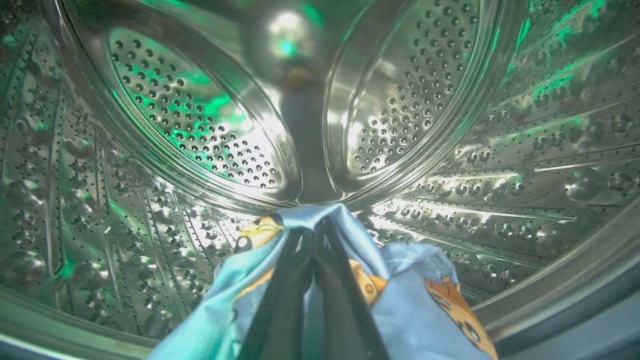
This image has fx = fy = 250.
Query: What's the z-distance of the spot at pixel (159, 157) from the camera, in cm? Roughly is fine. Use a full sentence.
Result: The spot at pixel (159, 157) has a depth from the camera of 32 centimeters.
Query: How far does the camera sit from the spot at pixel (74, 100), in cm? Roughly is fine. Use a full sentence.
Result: From where the picture was taken, the spot at pixel (74, 100) is about 25 centimeters away.
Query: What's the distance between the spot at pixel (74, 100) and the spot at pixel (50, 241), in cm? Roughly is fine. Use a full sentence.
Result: The real-world distance between the spot at pixel (74, 100) and the spot at pixel (50, 241) is approximately 15 centimeters.
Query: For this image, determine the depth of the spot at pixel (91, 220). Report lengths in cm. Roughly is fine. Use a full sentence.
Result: The distance between the lens and the spot at pixel (91, 220) is 23 centimeters.
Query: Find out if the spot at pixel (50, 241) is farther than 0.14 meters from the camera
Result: Yes
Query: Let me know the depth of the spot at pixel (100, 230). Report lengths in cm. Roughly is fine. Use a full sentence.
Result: Looking through the camera, the spot at pixel (100, 230) is about 24 centimeters away.
